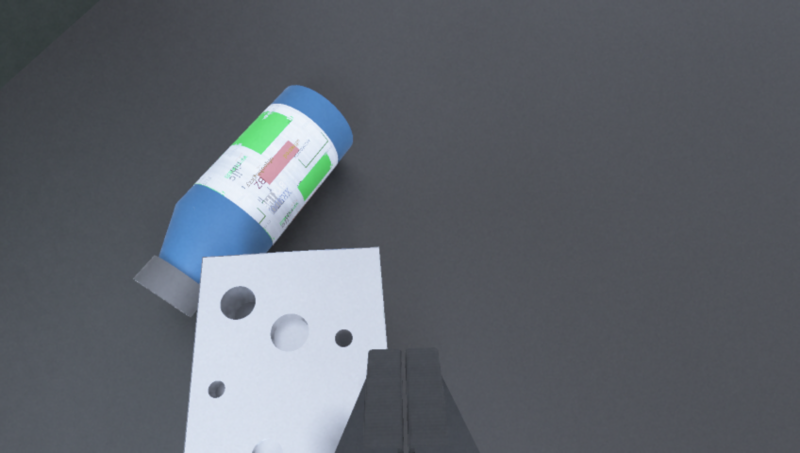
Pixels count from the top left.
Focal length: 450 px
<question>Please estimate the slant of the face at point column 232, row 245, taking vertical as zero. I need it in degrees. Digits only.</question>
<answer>37</answer>
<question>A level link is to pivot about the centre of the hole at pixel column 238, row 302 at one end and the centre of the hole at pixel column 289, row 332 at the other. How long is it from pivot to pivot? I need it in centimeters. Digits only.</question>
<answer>2.1</answer>
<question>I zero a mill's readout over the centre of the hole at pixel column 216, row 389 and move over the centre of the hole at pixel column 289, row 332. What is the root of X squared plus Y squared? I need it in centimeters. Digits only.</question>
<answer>2.8</answer>
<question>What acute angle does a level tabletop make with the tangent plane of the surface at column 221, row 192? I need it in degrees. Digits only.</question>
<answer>1</answer>
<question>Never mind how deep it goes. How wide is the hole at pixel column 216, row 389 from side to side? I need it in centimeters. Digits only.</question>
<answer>0.5</answer>
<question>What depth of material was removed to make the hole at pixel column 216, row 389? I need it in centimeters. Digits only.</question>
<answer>0.8</answer>
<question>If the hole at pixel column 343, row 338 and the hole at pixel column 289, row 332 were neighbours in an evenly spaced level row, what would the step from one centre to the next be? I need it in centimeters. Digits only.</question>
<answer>1.8</answer>
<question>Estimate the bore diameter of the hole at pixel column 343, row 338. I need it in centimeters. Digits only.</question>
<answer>0.6</answer>
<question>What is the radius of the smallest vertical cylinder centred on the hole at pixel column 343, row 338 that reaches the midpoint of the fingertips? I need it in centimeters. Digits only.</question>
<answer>2.1</answer>
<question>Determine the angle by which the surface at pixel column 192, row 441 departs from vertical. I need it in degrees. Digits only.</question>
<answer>90</answer>
